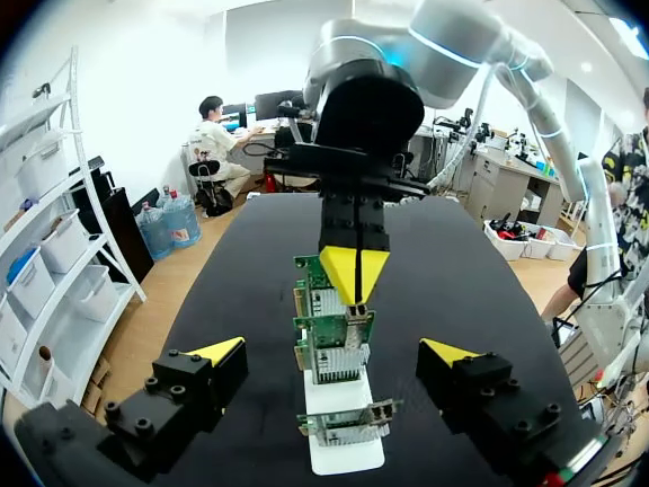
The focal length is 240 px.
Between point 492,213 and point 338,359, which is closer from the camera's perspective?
point 338,359

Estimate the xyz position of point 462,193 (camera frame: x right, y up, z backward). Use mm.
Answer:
(1474, 557, -2199)

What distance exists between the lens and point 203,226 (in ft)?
6.881

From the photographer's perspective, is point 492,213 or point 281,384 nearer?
point 281,384

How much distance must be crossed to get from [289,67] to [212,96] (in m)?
1.158

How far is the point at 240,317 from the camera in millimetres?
351

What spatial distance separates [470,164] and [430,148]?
2.097ft

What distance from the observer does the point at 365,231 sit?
161 millimetres

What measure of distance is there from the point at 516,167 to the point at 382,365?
6.759 feet

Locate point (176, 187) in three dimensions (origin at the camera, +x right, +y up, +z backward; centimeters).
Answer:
(-169.2, 65.5, -227.8)

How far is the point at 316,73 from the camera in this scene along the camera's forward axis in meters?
0.189

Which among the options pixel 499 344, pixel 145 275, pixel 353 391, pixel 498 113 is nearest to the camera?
pixel 353 391

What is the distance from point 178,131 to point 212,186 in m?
0.933

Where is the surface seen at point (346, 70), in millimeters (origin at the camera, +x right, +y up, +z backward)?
(13, 110, -121)

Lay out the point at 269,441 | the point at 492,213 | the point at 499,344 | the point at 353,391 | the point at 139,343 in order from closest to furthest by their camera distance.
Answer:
the point at 269,441
the point at 353,391
the point at 499,344
the point at 139,343
the point at 492,213

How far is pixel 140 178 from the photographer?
169.7 centimetres

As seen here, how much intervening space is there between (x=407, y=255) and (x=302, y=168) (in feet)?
1.215

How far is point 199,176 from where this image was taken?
1.964 meters

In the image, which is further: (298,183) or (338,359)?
(298,183)

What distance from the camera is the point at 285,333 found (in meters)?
0.329

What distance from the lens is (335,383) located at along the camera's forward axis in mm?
258

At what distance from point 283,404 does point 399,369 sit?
159 millimetres

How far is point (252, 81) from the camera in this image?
2432mm
